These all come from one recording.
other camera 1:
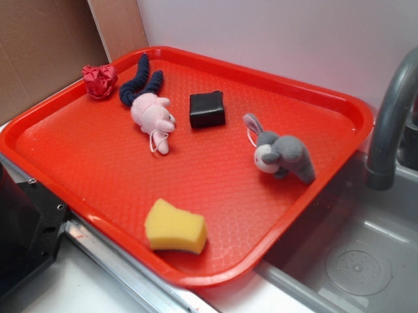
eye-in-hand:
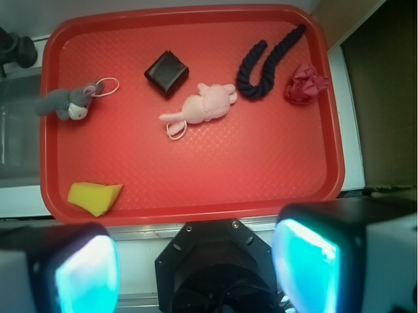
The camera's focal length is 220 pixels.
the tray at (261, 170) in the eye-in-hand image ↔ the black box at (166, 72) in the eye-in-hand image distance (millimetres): 183
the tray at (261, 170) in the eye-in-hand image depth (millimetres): 297
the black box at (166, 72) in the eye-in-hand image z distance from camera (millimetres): 282
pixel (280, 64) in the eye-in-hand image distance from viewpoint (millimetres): 309
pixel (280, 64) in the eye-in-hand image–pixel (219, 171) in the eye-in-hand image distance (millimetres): 181
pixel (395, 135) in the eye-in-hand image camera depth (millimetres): 250
